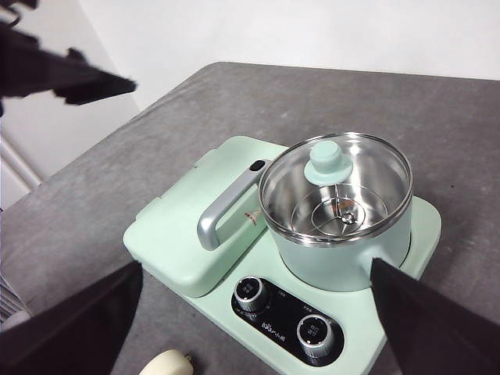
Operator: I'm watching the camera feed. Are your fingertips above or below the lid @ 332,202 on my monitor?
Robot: below
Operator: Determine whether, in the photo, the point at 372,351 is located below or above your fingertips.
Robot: below
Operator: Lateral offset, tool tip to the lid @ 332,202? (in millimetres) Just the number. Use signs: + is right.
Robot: 84
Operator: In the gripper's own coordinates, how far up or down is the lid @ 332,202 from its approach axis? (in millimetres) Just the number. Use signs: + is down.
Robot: 86
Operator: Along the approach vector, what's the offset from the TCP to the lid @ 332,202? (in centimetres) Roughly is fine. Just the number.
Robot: 25
